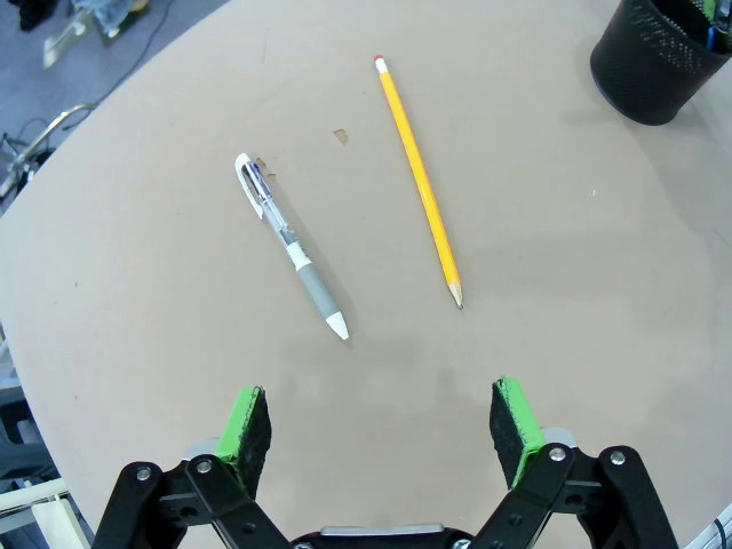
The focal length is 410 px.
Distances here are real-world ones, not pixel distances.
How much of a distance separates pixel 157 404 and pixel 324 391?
12.8 centimetres

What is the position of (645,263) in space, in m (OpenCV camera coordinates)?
(0.180, -0.011, 0.225)

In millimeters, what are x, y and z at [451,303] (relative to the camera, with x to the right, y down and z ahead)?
(51, 14, 242)

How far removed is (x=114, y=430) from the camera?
26.9cm

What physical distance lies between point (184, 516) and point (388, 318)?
0.569 feet

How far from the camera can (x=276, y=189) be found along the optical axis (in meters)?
0.268

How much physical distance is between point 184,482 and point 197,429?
18.6cm

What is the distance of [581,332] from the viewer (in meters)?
0.228

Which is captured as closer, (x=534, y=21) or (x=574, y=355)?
(x=574, y=355)

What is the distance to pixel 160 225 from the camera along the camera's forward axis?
28.0cm

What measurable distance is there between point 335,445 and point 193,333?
121 millimetres

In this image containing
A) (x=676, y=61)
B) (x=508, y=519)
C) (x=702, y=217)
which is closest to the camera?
(x=508, y=519)

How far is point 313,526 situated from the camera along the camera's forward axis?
23.8 centimetres

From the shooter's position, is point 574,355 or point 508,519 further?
point 574,355

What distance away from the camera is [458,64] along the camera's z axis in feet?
0.851

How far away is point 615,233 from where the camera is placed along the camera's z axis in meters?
0.230

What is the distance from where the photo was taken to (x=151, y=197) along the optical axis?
28.5 centimetres
